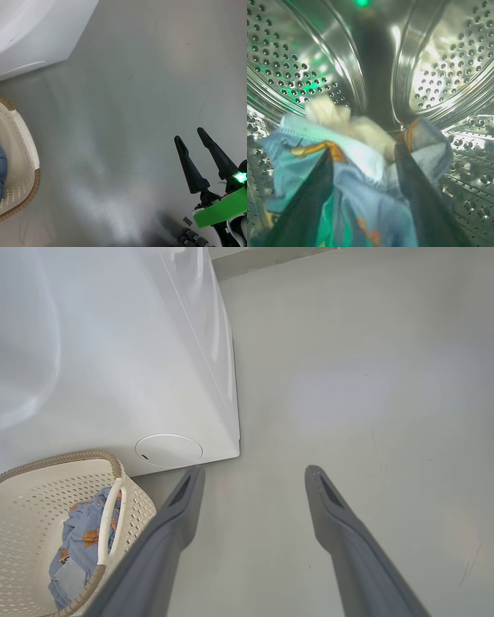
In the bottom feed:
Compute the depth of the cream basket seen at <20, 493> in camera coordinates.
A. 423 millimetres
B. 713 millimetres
A

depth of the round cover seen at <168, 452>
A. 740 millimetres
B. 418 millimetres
B

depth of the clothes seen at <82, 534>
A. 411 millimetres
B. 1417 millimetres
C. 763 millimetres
A

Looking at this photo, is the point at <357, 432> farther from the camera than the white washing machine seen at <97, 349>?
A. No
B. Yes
B

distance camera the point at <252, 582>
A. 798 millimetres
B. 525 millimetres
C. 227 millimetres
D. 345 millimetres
D

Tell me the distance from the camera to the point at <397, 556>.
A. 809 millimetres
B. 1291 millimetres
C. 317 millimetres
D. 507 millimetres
C

